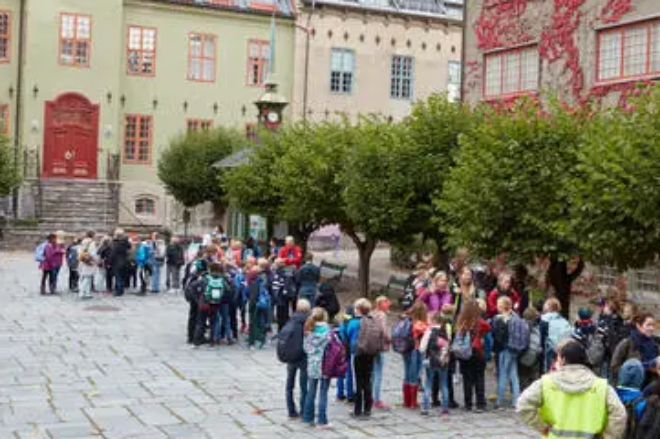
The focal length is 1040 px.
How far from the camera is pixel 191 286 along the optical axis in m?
20.1

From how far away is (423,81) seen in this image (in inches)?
2118

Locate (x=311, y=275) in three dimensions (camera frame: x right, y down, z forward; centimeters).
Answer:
(-32, 104, 1962)

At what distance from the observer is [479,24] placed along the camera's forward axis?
30.7 m

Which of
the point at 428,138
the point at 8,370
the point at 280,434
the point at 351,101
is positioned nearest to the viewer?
the point at 280,434

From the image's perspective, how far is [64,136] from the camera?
1881 inches

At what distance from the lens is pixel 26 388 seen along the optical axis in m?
15.8

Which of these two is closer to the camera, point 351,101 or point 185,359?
point 185,359

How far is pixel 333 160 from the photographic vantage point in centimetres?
2877

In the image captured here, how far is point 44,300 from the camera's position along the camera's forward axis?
26386mm

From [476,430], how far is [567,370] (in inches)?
219

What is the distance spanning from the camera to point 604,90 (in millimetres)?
25174

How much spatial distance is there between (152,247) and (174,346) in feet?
30.6

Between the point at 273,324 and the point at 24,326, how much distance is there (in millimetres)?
4952

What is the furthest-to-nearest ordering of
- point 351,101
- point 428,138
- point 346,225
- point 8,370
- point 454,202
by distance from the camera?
1. point 351,101
2. point 346,225
3. point 428,138
4. point 454,202
5. point 8,370

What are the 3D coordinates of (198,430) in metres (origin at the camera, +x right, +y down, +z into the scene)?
(-1.63, 2.65, 13.38)

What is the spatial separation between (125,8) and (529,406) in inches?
1709

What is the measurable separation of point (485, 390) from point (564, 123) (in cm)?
560

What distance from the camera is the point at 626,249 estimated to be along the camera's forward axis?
15453 millimetres

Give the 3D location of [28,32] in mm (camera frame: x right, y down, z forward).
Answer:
(-12877, -8107, 46693)

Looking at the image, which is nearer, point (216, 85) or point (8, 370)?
point (8, 370)

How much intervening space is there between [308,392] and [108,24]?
36765 mm

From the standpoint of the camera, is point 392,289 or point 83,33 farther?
point 83,33
